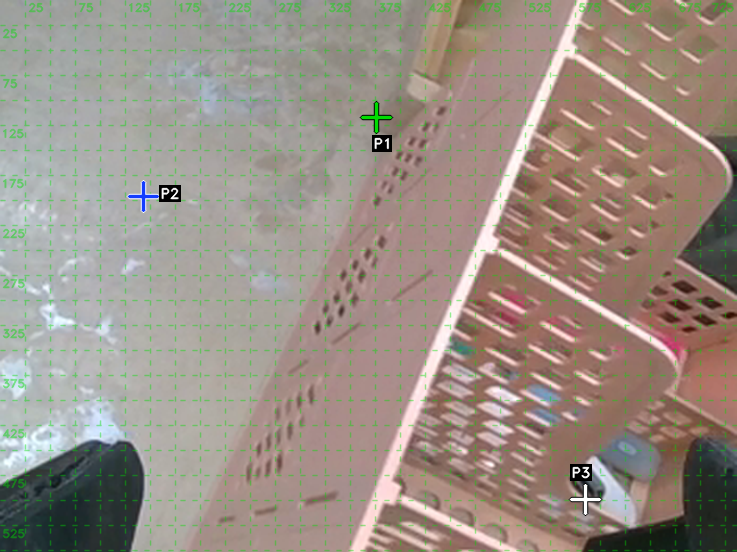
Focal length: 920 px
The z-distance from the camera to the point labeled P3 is 50.5 cm.
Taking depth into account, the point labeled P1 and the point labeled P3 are 27.1 cm apart.
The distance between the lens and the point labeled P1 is 59.3 cm.
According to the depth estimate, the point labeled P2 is 52.7 cm from the camera.
